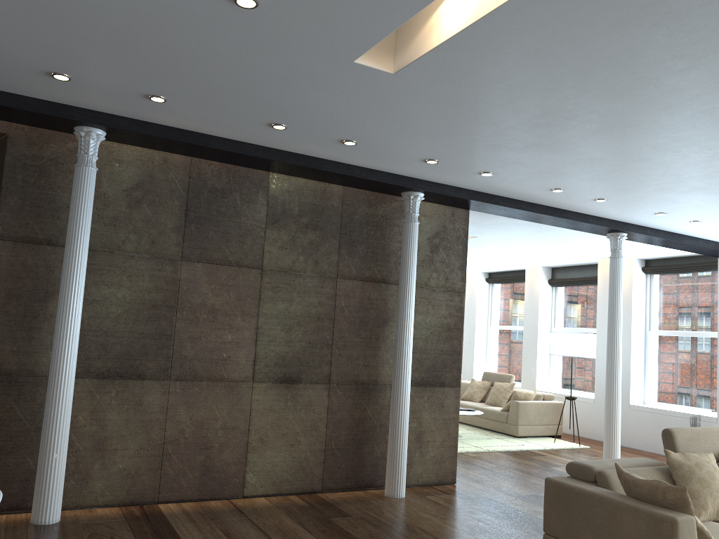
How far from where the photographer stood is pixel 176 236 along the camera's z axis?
5.26 metres

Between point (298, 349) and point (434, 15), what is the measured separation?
334 centimetres

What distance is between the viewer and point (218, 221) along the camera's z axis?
5440mm

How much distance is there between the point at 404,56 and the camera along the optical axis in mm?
3529

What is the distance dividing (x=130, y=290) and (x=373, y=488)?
2936 millimetres

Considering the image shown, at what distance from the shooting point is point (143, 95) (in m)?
4.24

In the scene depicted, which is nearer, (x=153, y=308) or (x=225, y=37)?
(x=225, y=37)

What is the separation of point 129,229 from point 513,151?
316 centimetres

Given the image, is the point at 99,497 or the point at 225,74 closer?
the point at 225,74

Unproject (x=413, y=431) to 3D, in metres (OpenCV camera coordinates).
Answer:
(0.55, 1.63, 6.26)

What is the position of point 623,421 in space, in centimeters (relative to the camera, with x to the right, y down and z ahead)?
(417, 241, 985)

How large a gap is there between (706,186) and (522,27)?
11.4ft

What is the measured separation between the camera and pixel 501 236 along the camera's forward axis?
8877 millimetres

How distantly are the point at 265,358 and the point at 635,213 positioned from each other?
4276 mm

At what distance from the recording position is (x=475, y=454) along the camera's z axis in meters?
8.27

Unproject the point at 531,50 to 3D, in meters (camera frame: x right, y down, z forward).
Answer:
(0.88, -1.13, 3.21)

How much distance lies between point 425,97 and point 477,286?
9808 mm

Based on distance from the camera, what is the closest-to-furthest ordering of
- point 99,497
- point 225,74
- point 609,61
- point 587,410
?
point 609,61
point 225,74
point 99,497
point 587,410

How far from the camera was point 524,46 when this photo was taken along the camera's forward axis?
3177 millimetres

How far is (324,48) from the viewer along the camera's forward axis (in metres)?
3.34

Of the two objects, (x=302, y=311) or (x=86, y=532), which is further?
(x=302, y=311)

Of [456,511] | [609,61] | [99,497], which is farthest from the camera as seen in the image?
[456,511]

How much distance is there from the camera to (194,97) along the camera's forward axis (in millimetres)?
4211
